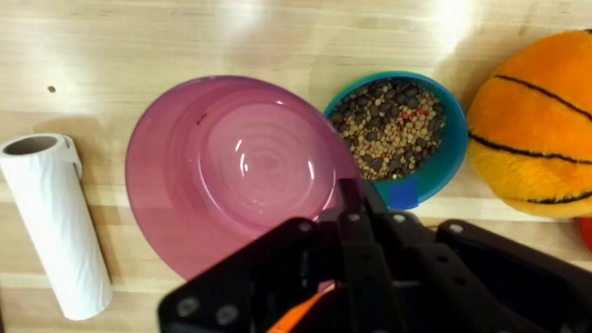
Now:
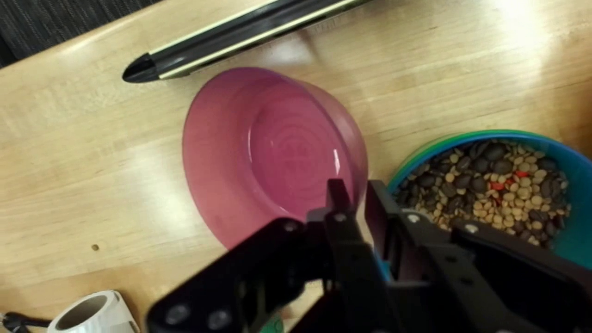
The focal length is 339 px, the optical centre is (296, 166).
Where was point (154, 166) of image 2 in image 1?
[136, 27]
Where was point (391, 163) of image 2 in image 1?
[340, 83]
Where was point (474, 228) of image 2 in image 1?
on the gripper
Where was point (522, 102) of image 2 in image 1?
[438, 65]
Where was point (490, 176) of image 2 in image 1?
[403, 108]
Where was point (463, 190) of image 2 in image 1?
[383, 113]
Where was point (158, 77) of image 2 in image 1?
out of view
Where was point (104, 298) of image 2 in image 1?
[54, 139]
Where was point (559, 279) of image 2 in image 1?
on the gripper
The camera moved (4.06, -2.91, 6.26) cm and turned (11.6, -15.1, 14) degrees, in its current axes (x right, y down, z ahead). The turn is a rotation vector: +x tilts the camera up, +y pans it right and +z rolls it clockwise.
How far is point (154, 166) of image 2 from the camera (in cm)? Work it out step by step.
Same point in image 1: (136, 27)
Lens distortion: small
Corrected for the turn = (136, 27) rotated by (-11.6, 15.1, -14) degrees = (223, 136)
Shift in x = 223 - 154 = 69 px
Pixels from centre = 223 - 296 = -73 px
Depth = (focal length * move right - pixels from centre * move ahead) / shift = (339 * 4.06 - (-73) * 6.26) / 69 = (1376.34 - (-456.98)) / 69 = 1833.32 / 69 = 26.6 cm
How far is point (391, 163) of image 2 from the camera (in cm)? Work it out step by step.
Same point in image 1: (340, 83)
Lens distortion: small
Corrected for the turn = (340, 83) rotated by (-11.6, 15.1, -14) degrees = (418, 130)
Shift in y = 130 - 163 = -33 px
Pixels from centre = 130 - 166 = -36 px
Depth = (focal length * move down - pixels from centre * move ahead) / shift = (339 * (-2.91) - (-36) * 6.26) / (-33) = (-986.49 - (-225.36)) / (-33) = -761.13 / (-33) = 23.1 cm
